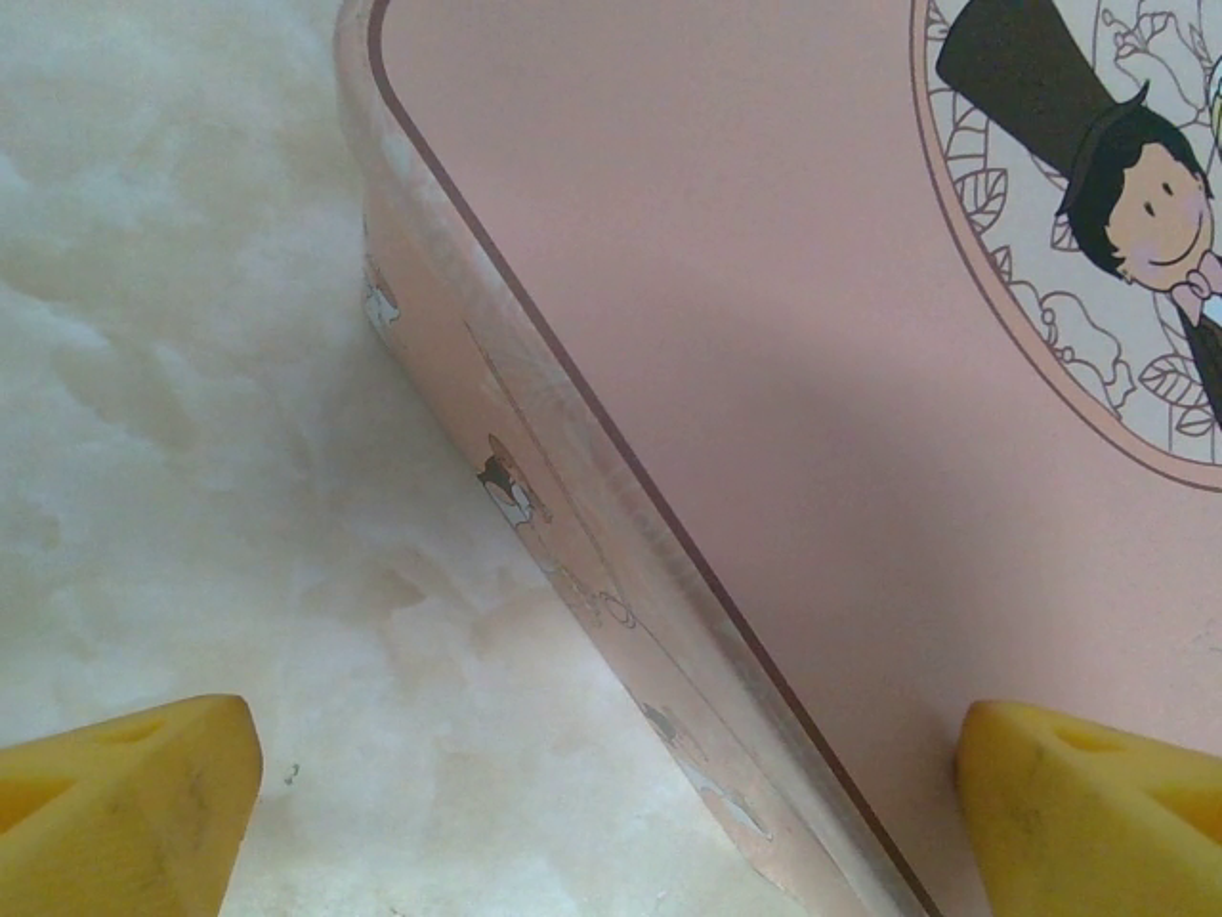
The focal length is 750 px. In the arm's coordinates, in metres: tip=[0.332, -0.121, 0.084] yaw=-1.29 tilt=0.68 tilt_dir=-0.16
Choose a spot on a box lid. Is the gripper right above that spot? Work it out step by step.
Box lid: at (764, 287)
Where the gripper would land: (491, 671)
Offset right in the picture: about 0.016 m
Offset up in the picture: about 0.056 m
Picture right, in the arm's axes = (cos(yaw), sin(yaw)) = (cos(-1.29), sin(-1.29)) = (0.277, -0.961)
Picture up, in the arm's axes = (-sin(yaw), cos(yaw)) = (0.961, 0.277)
Move = offset right * picture right + offset up * picture up = 0.016 * (0.277, -0.961) + 0.056 * (0.961, 0.277) = (0.058, 0.000) m
Target = tip + move = (0.332, -0.121) + (0.058, 0.000) = (0.390, -0.121) m
Length of the move = sqrt(0.058^2 + 0.000^2) = 0.058 m
Lined up (within 0.02 m)? 0.058 >= 0.02, so no
